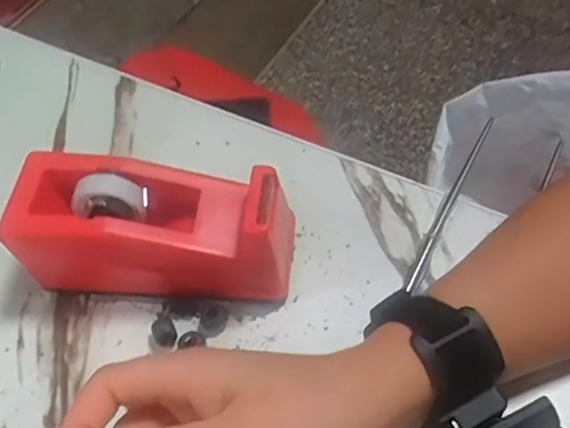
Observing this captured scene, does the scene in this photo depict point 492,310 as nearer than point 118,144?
Yes

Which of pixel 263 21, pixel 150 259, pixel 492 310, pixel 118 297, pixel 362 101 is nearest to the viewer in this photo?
pixel 492 310

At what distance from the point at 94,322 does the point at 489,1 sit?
138.6 cm

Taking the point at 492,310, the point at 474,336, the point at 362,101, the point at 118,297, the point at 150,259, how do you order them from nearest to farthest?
the point at 474,336, the point at 492,310, the point at 150,259, the point at 118,297, the point at 362,101

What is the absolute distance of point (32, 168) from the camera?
0.33 metres

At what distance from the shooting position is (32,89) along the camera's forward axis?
463mm

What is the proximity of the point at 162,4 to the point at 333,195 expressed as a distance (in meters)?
1.32

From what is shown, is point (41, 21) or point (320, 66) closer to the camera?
point (320, 66)

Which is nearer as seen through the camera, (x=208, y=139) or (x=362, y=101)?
(x=208, y=139)

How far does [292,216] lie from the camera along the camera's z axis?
0.37 m

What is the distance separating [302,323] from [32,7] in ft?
5.22

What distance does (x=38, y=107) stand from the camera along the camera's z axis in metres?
0.45

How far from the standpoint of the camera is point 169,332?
0.33 meters

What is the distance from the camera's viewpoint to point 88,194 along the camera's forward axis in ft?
1.02

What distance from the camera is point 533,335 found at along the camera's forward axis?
11.49 inches

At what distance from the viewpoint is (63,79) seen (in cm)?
46.4

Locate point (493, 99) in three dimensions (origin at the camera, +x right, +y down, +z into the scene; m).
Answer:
(0.217, -0.119, 0.612)

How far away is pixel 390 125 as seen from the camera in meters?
1.31

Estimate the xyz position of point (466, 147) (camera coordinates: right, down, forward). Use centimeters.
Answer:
(19.7, -7.2, 64.0)

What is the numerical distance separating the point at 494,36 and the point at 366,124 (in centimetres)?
39.1

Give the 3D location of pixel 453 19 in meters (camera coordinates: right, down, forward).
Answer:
(0.404, -0.465, 1.412)

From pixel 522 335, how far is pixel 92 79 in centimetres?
35.6

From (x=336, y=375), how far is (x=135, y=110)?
280 mm
